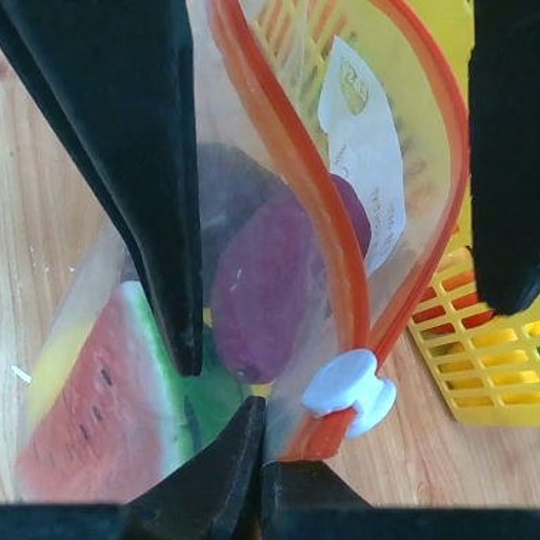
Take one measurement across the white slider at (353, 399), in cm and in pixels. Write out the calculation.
True size ≈ 1.5 cm
Endpoints: (327, 363), (372, 426)
Size in the image = √((372 - 327)² + (426 - 363)²) = 77 px
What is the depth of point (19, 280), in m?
0.33
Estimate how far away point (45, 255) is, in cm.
34.4
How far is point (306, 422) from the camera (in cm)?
10.3
